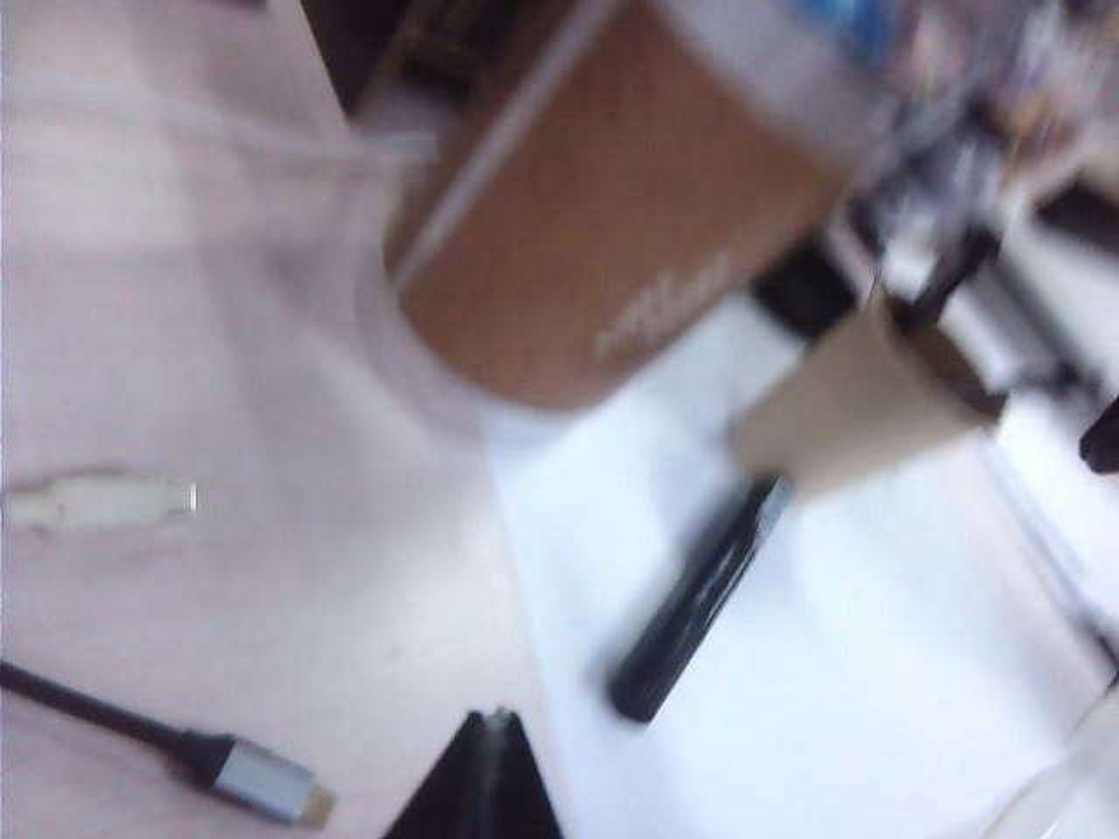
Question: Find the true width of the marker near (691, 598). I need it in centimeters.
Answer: About 1.8 centimeters.

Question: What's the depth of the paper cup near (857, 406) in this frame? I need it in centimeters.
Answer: I'd say 30.9 centimeters.

